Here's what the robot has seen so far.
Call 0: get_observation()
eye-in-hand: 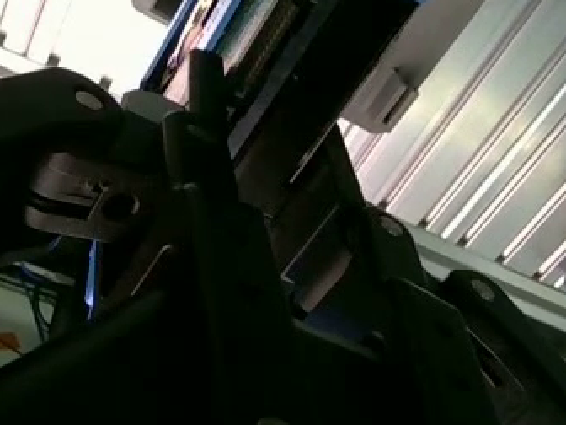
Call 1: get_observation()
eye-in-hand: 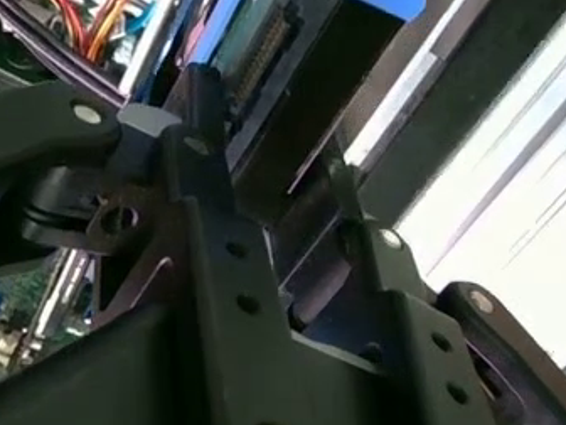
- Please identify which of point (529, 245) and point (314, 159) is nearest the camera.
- point (314, 159)
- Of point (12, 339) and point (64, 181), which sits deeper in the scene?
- point (12, 339)
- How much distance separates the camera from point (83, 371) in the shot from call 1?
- 0.071 metres
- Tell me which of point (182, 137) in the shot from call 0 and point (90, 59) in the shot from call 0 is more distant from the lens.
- point (90, 59) in the shot from call 0
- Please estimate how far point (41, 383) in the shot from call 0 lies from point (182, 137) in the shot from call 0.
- 0.054 metres
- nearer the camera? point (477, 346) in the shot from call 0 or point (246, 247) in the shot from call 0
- point (246, 247) in the shot from call 0
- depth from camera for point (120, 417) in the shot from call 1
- 0.069 metres
